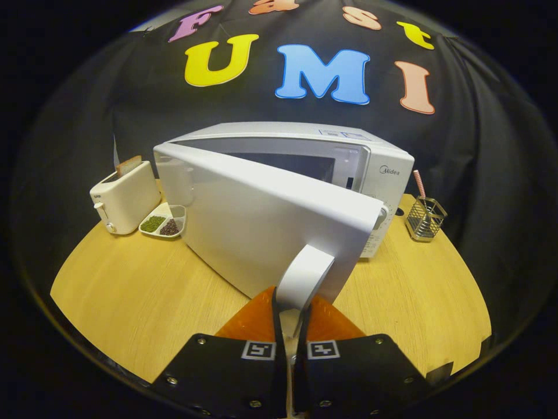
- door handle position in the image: (303, 277)
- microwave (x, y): (374, 174)
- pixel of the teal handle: teal handle not visible
